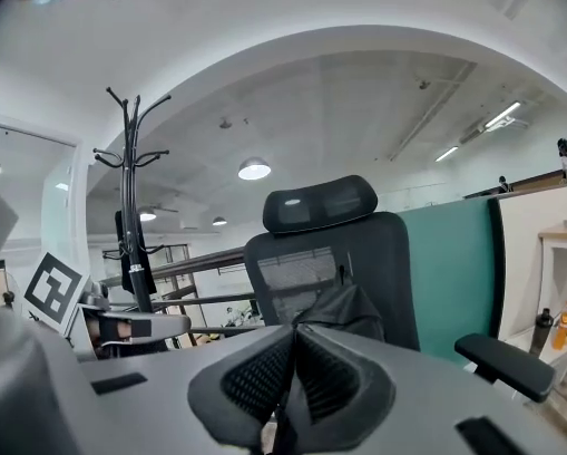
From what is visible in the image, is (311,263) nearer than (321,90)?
Yes

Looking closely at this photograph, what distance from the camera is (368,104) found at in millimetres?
2847

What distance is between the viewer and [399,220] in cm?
46.4

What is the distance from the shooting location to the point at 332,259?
1.566ft

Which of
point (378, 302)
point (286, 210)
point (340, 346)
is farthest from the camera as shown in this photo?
point (286, 210)

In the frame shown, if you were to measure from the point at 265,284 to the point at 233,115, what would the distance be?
3158 mm

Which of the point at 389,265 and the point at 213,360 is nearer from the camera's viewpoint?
the point at 213,360

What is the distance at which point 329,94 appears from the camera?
8.696 feet

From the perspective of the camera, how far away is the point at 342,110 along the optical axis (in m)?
3.06

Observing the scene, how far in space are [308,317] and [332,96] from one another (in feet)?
12.03

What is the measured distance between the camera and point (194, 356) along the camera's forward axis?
0.06 metres

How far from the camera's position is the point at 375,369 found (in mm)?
50

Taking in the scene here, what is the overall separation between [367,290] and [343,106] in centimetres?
377.0

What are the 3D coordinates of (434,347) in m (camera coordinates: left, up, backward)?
(-0.623, -0.485, -0.436)

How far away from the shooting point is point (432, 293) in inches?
18.86

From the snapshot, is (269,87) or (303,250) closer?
(303,250)

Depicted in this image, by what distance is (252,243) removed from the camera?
531 millimetres

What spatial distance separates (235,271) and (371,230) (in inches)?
250.19

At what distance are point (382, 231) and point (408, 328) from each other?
0.984 feet

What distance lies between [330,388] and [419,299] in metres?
0.66

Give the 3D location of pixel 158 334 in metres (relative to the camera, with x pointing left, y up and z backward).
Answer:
(0.135, -0.109, -0.137)

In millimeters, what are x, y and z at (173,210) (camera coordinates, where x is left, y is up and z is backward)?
(3079, 523, -4318)

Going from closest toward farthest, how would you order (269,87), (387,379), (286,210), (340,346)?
(387,379) < (340,346) < (286,210) < (269,87)
